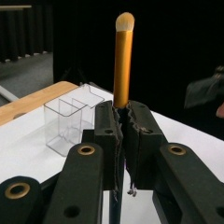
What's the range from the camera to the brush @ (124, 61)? 83 mm.
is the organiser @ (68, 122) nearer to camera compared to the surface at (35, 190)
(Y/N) N.
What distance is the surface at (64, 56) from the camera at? 1559 mm.
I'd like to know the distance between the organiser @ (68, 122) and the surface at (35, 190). 316 mm.
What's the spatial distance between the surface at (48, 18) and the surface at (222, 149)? 2639 mm.
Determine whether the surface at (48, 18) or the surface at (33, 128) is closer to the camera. The surface at (33, 128).
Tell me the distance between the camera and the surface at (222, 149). 506 mm.
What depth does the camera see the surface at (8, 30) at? 2167 mm.
